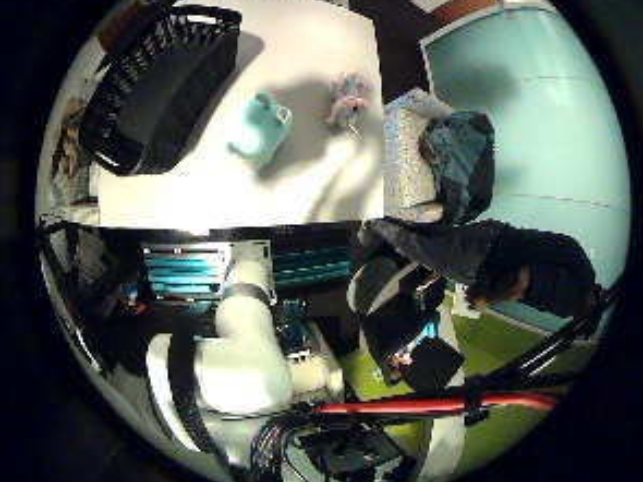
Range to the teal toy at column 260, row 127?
Its depth is about 22.5 centimeters.

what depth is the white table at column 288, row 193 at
The camera is 35.3 centimeters from the white table at column 288, row 193.

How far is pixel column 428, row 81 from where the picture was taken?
I'd say 123.4 centimeters.

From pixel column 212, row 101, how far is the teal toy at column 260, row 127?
approx 17.5 centimeters

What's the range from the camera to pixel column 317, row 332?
Looks like 122.6 centimeters.

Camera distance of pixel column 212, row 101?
I'd estimate 23.0 centimeters.

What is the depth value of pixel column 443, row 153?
The depth is 78.8 centimeters.

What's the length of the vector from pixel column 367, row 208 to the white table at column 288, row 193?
Approximately 22.0 centimeters.

